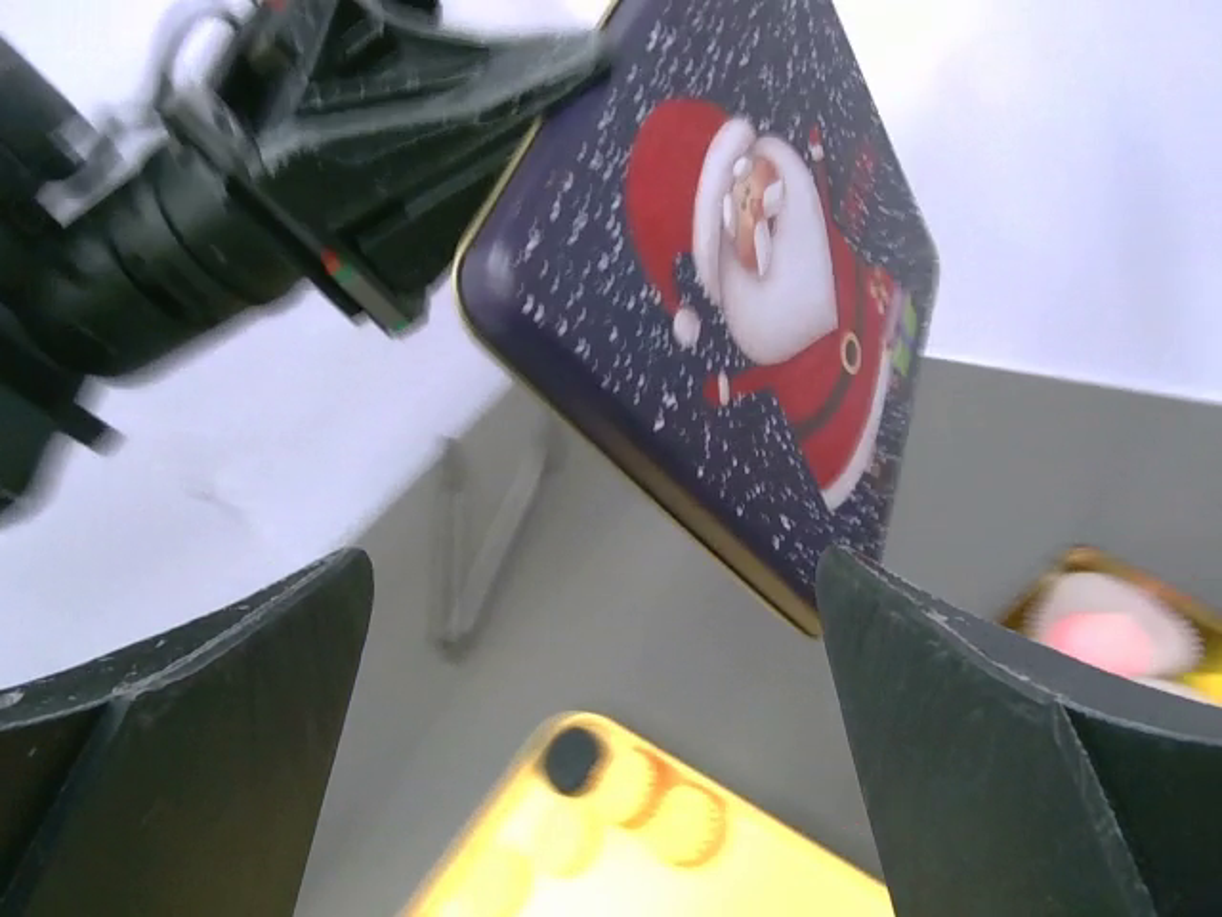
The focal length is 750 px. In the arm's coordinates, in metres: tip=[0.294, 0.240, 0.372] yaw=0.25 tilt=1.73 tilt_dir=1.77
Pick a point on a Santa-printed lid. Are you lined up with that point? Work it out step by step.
Santa-printed lid: pixel (764, 325)
Where the gripper would land if it went straight down: below the picture
Error right in the picture ~ 0.046 m
Error up in the picture ~ 0.081 m
Picture right, in the arm's axes = (cos(yaw), sin(yaw)) = (cos(0.25), sin(0.25)) = (0.969, 0.247)
Picture up, in the arm's axes = (-sin(yaw), cos(yaw)) = (-0.247, 0.969)
Move = error right * picture right + error up * picture up = 0.046 * (0.969, 0.247) + 0.081 * (-0.247, 0.969) = (0.025, 0.090) m
New position = tip + move = (0.294, 0.240) + (0.025, 0.090) = (0.319, 0.330) m
Length of the move = sqrt(0.025**2 + 0.090**2) = 0.093 m
Lined up (within 0.02 m)? 0.093 >= 0.02, so no
